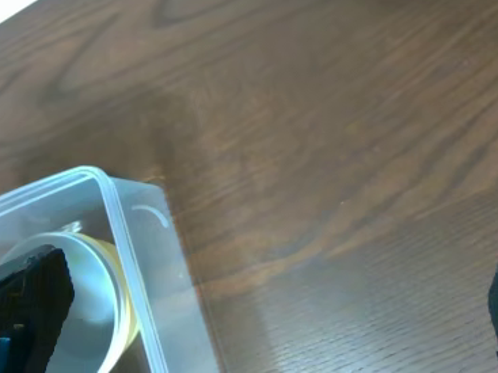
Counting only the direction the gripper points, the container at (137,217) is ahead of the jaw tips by 227 millimetres.
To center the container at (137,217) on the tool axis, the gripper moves 114 millimetres left and 148 millimetres down.
